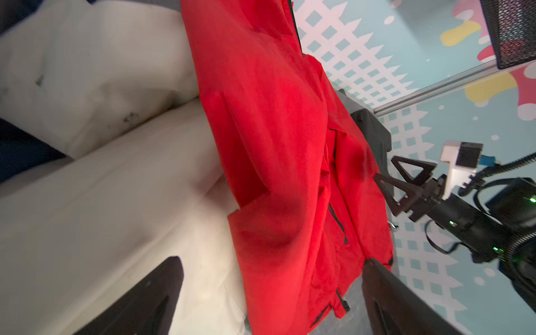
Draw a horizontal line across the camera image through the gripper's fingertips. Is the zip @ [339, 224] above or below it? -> above
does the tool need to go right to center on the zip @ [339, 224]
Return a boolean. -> true
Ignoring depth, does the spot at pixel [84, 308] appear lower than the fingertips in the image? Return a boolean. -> true
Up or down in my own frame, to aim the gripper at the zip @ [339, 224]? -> down
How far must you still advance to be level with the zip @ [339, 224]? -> 29.5 centimetres
